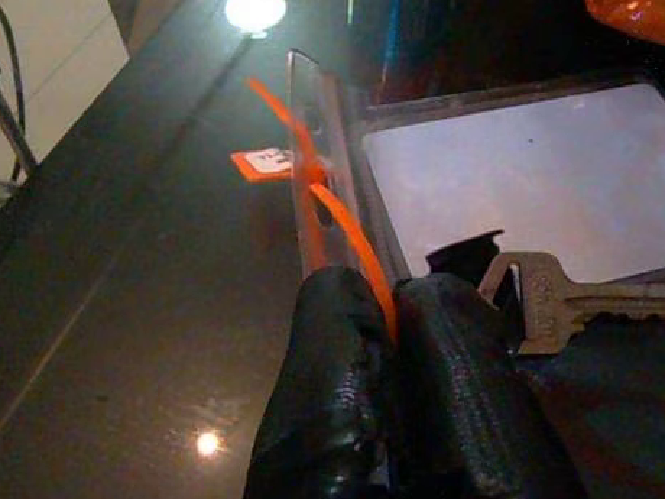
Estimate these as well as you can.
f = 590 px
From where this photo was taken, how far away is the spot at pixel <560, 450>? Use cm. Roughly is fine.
about 6 centimetres
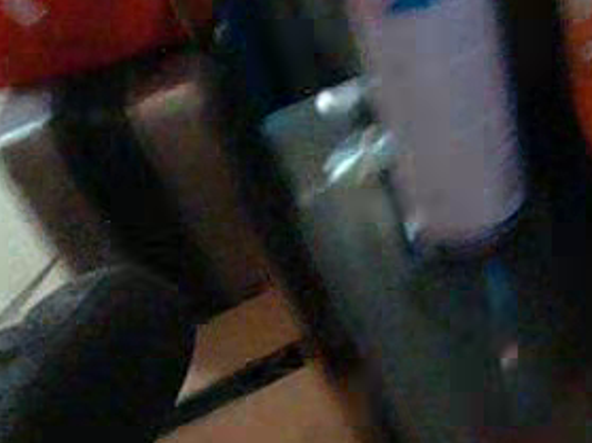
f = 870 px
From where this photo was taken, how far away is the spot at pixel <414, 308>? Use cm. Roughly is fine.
about 42 centimetres
